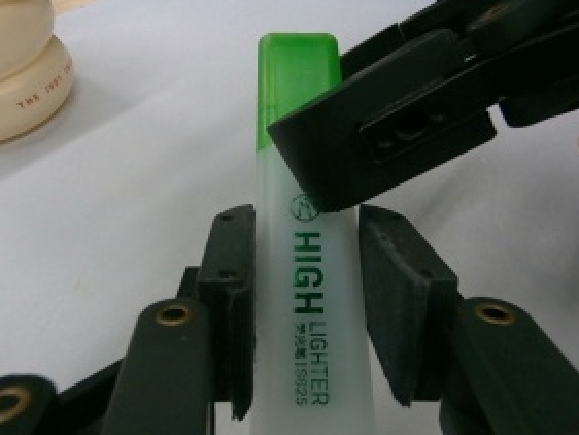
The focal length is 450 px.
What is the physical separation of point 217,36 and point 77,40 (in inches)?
4.10

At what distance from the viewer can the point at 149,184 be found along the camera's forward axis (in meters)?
0.22

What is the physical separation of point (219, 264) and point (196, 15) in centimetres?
32.9

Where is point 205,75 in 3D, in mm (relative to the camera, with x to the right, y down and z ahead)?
(-55, -93, 289)

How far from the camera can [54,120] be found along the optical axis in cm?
25.5

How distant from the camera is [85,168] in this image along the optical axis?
0.23 meters

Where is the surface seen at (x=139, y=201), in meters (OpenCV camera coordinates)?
(-0.073, -0.008, 0.212)

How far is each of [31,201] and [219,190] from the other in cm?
9.1

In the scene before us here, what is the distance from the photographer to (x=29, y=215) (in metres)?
0.20

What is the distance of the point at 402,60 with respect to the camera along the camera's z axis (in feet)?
0.27

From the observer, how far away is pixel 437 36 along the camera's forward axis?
8.1cm

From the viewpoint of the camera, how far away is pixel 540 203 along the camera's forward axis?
0.21 m

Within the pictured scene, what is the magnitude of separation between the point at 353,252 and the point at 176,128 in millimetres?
187

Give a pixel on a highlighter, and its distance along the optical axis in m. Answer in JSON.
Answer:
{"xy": [308, 306], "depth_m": 0.083}

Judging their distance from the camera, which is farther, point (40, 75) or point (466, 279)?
point (40, 75)

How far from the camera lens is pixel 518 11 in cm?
7.5

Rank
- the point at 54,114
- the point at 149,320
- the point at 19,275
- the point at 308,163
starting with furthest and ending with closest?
1. the point at 54,114
2. the point at 19,275
3. the point at 308,163
4. the point at 149,320

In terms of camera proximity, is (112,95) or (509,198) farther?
(112,95)
